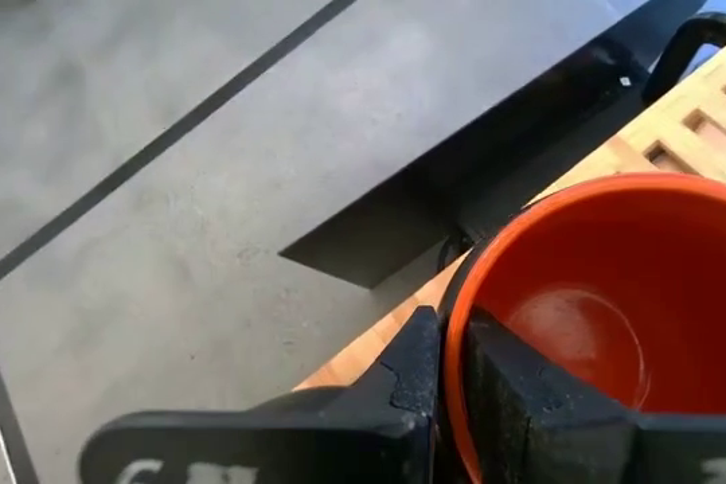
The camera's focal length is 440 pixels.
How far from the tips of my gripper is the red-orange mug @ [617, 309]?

I'd put it at 7.2 centimeters.

